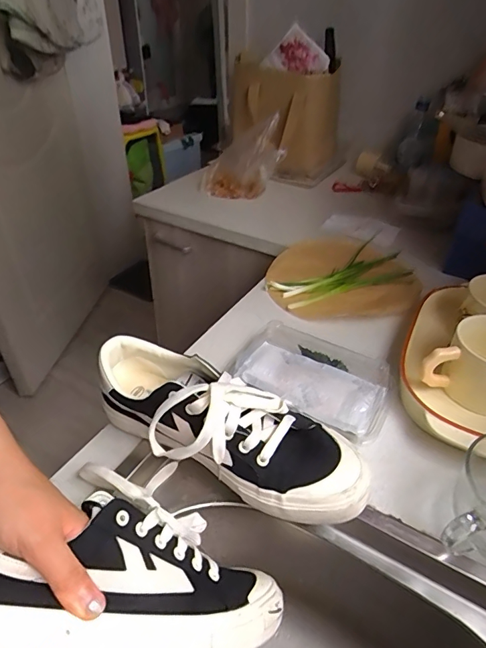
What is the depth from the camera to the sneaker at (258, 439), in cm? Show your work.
Edge pixels: (99, 351), (364, 508)
True span across the line of sight ≈ 28.4 cm
Apparent span = √((364 - 99)² + (508 - 351)²) = 308 px
Focal length ≈ 430 px
Depth = focal length × true span / apparent span = 430 × 28.4 / 308 = 39.6 cm
